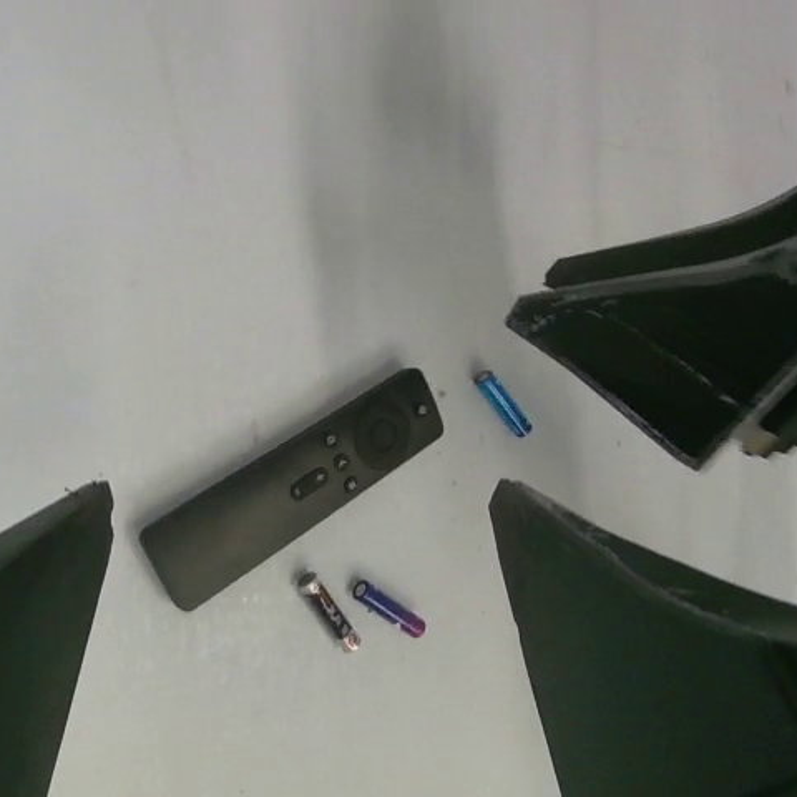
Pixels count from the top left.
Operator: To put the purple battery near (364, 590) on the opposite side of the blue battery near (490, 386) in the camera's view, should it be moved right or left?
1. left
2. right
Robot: 2
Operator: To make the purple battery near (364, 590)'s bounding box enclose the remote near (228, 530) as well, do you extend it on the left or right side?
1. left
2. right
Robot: 1
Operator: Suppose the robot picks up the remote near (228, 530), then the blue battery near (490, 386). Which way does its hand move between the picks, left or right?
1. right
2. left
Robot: 1
